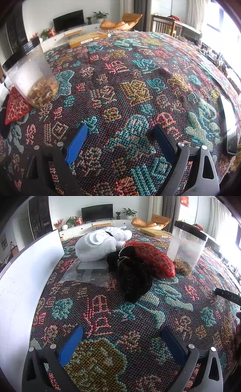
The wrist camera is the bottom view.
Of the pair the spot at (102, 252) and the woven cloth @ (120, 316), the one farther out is the spot at (102, 252).
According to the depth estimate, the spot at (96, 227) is 174.2 cm from the camera.
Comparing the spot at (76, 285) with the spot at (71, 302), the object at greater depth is the spot at (76, 285).
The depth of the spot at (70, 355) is 6.8 cm.
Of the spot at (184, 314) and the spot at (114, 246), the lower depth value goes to the spot at (184, 314).
